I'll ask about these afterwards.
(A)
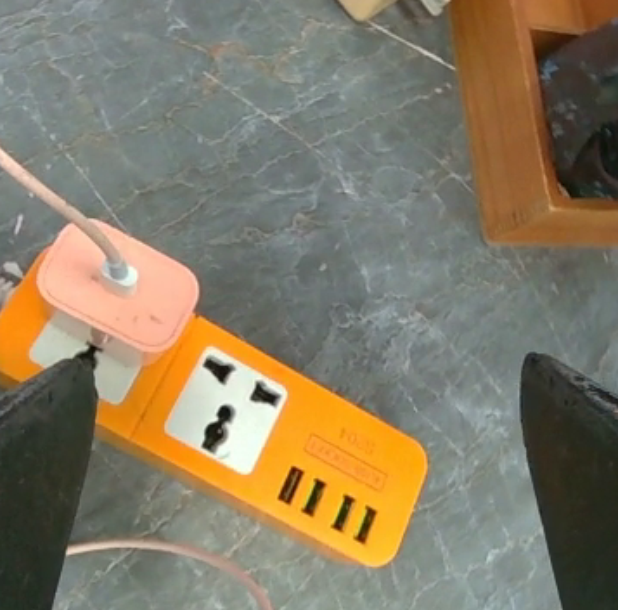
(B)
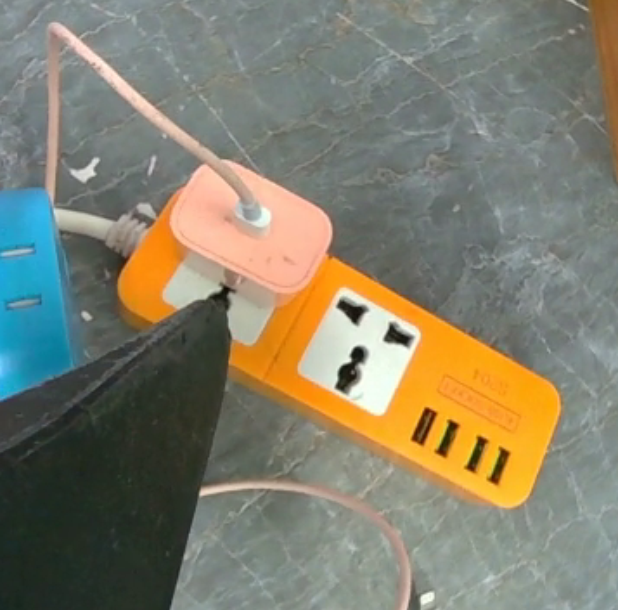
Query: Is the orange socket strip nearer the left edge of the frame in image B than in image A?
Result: no
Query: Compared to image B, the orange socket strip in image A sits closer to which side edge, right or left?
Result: left
